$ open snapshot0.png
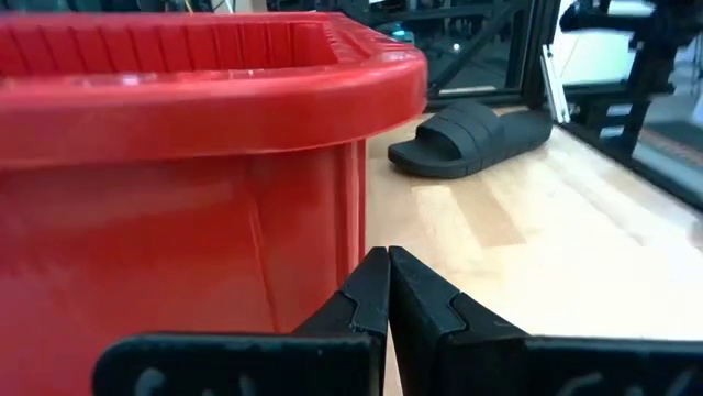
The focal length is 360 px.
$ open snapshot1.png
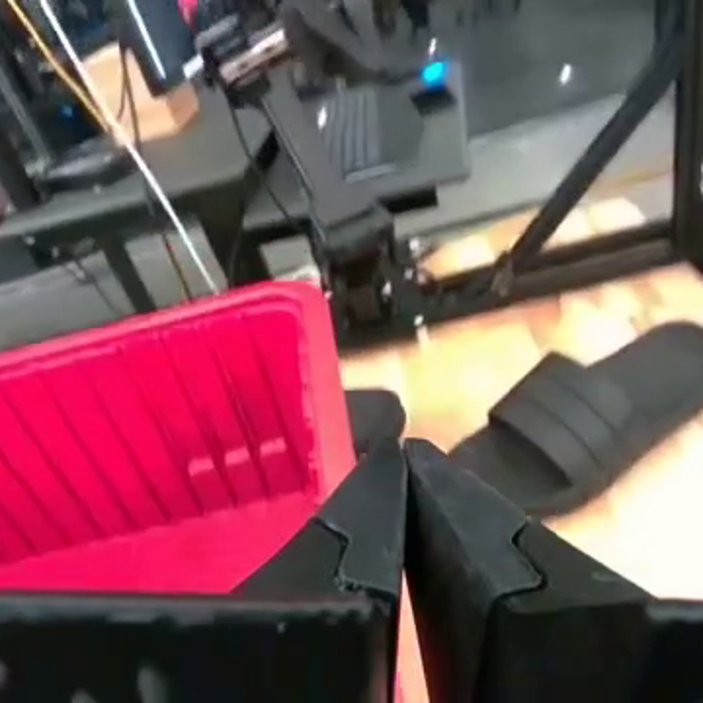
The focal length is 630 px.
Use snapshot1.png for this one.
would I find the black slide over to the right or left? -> right
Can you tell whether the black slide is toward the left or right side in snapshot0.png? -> right
